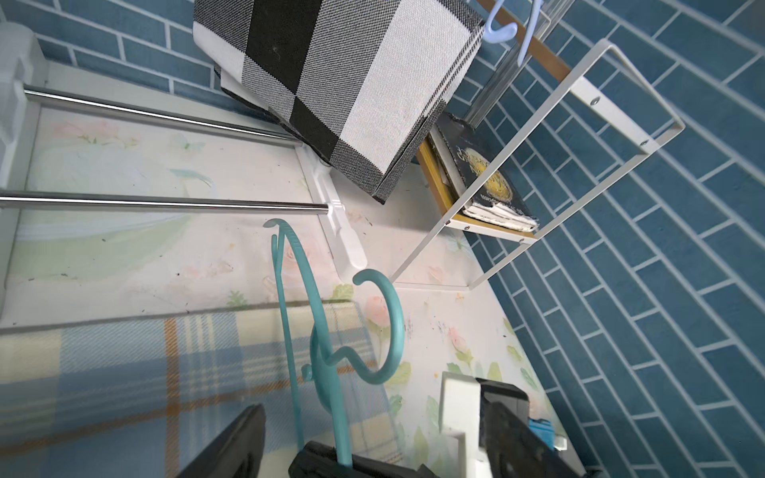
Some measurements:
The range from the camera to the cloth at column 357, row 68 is 0.30m.
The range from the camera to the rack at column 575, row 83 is 0.23m.
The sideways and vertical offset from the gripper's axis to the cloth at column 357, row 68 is 0.02m to the left and 0.13m up.
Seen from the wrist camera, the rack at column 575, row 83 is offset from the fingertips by 0.17m to the right.
